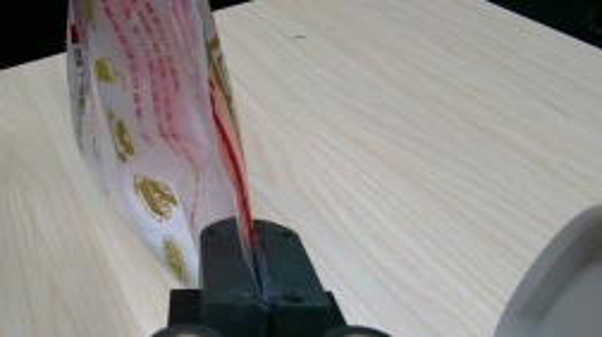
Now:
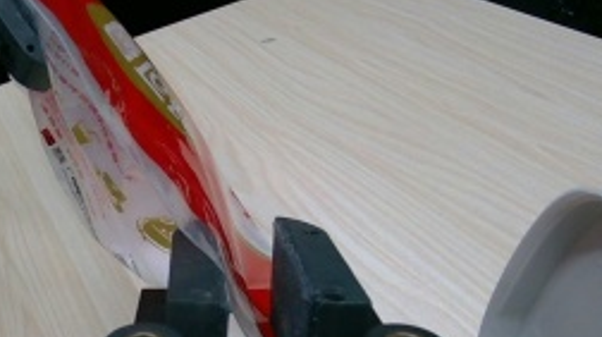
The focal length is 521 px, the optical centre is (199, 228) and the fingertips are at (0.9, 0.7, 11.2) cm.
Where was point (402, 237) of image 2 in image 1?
[419, 240]
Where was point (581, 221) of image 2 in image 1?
out of view
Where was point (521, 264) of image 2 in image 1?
[542, 269]
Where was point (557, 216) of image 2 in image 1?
[581, 227]
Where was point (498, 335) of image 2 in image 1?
[513, 333]
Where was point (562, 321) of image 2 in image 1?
[576, 323]
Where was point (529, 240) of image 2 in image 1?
[552, 247]
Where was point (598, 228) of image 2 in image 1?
out of view
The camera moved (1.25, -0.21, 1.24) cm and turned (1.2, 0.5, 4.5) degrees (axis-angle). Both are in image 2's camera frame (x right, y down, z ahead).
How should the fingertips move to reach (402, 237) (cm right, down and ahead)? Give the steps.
Same point in image 1: (419, 240)
Lens distortion: small, but the parallax is too slight for a reliable depth
Depth by eye ≈ 32.1 cm
Right of the camera = (x − centre x) × depth / focal length = (402 − 199) × 32.1 / 521 = 12.5 cm
Down from the camera = (y − centre y) × depth / focal length = (237 − 228) × 32.1 / 521 = 0.6 cm
From the fingertips = (right, down, depth) − fingertips = (12.5, 0.6, 32.1) − (0.9, 0.7, 11.2) = (11.6, -0.1, 20.9) cm
Between the fingers? no
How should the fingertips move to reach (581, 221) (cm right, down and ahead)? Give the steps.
Same point in image 1: out of view, so can't triangulate
Depth by eye ≈ 10.5 cm
Right of the camera = (x − centre x) × depth / focal length = (581 − 199) × 10.5 / 521 = 7.7 cm
Down from the camera = (y − centre y) × depth / focal length = (221 − 228) × 10.5 / 521 = -0.1 cm
From the fingertips = (right, down, depth) − fingertips = (7.7, -0.1, 10.5) − (0.9, 0.7, 11.2) = (6.8, -0.8, -0.7) cm
Between the fingers? no
